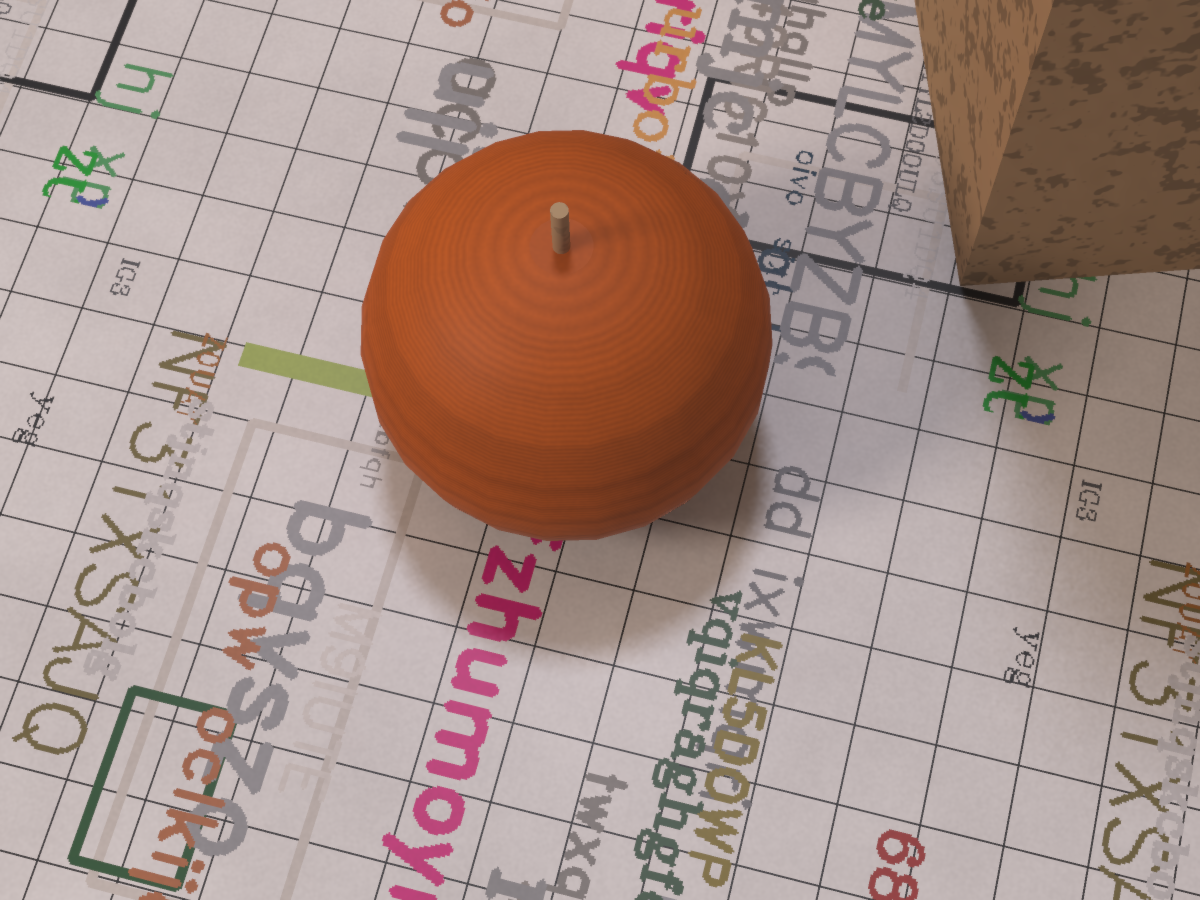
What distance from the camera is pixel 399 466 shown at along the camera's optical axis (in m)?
0.336

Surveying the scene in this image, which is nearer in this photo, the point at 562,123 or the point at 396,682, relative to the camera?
the point at 396,682

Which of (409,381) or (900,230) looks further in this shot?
(900,230)

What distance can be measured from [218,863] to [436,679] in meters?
0.043

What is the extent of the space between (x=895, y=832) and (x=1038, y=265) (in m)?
0.098

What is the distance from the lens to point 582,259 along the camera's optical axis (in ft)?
0.938

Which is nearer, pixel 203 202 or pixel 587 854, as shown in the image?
pixel 587 854

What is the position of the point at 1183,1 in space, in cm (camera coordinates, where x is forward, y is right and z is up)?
(27.4, 7.8, 6.0)

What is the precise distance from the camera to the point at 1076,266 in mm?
344

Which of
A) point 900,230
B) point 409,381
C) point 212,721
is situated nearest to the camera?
point 409,381

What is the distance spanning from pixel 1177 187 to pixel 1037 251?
0.026m

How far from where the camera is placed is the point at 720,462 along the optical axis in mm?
306

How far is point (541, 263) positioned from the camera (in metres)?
0.286

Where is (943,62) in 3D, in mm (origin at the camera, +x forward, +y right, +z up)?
(348, 58, 65)

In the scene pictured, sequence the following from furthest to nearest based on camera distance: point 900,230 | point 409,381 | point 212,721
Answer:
1. point 900,230
2. point 212,721
3. point 409,381

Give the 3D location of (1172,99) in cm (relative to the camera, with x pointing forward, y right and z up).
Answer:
(29.7, 8.3, 5.1)

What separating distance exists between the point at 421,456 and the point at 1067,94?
10.6cm

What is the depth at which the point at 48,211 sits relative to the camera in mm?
355

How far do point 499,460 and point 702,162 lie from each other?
90mm

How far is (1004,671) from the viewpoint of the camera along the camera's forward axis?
322mm

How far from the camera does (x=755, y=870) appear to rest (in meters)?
0.310

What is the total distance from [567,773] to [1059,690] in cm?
7.8

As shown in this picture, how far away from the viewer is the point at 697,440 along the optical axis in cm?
29.4
